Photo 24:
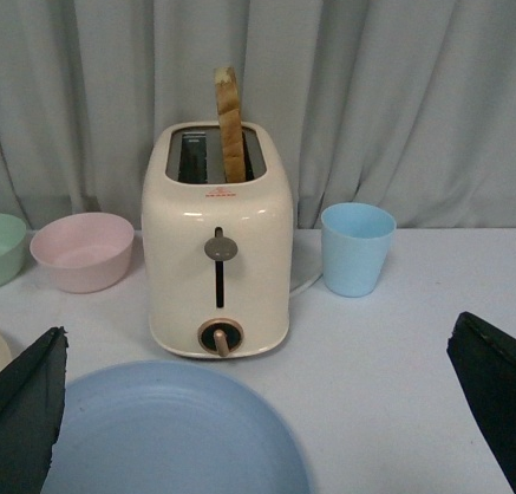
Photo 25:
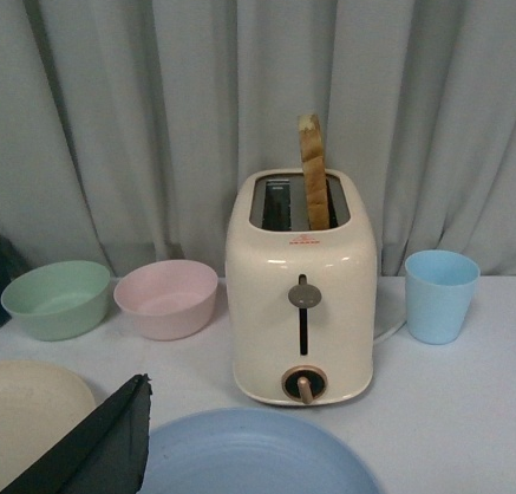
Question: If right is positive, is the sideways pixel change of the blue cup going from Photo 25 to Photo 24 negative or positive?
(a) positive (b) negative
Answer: b

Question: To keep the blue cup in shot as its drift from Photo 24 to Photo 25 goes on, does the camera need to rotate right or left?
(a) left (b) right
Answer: b

